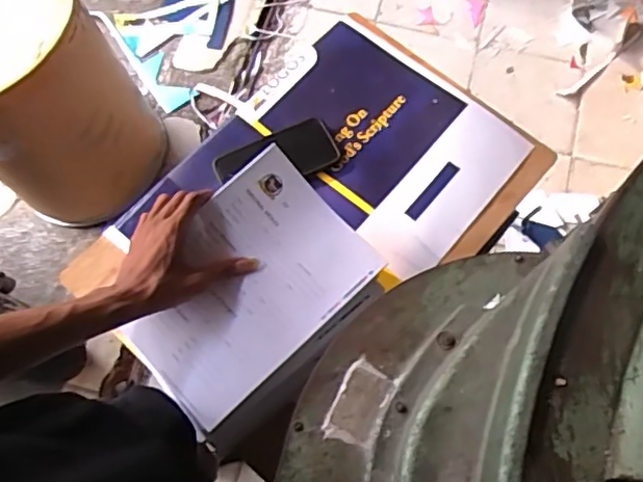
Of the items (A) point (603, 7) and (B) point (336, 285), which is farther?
(A) point (603, 7)

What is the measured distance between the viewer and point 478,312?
23.68 inches

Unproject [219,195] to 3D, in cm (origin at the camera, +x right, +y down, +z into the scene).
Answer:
(-10.9, -4.8, 65.7)

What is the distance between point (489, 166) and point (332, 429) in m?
0.497

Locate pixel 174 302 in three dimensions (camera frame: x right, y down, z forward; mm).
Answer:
(-143, 60, 600)

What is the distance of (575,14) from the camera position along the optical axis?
1826 mm

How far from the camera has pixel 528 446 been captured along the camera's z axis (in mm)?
478

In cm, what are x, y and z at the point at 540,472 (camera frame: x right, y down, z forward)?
(16.7, 17.7, 47.0)

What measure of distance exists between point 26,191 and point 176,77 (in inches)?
23.03

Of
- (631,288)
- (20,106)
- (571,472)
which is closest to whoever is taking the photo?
(571,472)

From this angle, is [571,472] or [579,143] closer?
[571,472]

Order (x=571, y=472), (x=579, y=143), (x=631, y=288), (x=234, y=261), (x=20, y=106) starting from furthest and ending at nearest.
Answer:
(x=579, y=143) → (x=20, y=106) → (x=234, y=261) → (x=631, y=288) → (x=571, y=472)

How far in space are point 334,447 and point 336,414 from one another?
0.092ft

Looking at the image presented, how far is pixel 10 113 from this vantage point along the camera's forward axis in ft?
3.994

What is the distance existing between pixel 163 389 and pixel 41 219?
3.921 ft

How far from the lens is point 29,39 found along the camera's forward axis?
4.410 ft

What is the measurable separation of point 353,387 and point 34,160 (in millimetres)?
1016

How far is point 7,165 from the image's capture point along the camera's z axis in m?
1.331

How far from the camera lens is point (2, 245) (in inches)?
64.58

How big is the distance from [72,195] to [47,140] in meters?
0.168

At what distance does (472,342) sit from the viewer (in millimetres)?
570

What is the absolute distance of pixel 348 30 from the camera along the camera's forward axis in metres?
0.995

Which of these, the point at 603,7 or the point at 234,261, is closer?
the point at 234,261
